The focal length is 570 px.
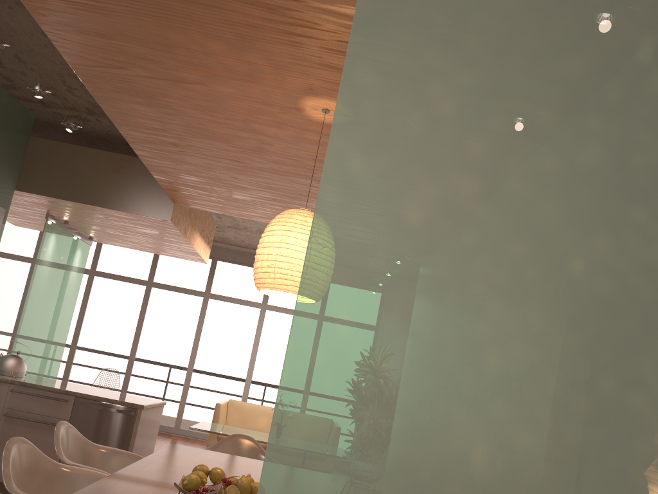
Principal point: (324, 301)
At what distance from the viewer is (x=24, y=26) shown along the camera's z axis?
3986 mm

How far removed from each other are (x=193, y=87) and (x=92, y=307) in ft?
25.0

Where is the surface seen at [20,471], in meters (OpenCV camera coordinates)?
(-1.37, 0.76, 2.55)

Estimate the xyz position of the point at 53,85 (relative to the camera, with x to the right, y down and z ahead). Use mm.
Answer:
(-2325, -1859, 4865)

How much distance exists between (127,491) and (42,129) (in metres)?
5.10

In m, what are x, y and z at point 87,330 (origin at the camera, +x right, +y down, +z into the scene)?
(-4.09, 0.50, 9.79)

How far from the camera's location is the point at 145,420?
15.9ft

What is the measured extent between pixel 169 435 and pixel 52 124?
5.47 meters

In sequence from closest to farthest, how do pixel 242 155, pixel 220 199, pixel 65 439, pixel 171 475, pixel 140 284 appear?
pixel 171 475
pixel 65 439
pixel 242 155
pixel 220 199
pixel 140 284

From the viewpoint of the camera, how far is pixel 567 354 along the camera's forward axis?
7.4 inches

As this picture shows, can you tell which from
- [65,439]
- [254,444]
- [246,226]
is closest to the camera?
[65,439]

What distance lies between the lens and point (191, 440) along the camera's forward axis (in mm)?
9321

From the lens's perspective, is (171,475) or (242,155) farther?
(242,155)

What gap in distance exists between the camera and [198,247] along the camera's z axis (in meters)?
7.00

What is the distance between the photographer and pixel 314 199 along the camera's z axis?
15.1 feet

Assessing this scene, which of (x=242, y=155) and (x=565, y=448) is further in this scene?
(x=242, y=155)

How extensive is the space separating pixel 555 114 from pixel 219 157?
13.4 ft

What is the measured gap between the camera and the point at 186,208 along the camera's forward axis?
6.08 metres

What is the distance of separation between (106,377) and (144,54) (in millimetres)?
7839

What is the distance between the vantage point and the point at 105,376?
382 inches

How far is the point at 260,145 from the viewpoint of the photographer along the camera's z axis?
12.2 ft

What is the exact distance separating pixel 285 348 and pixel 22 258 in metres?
4.87
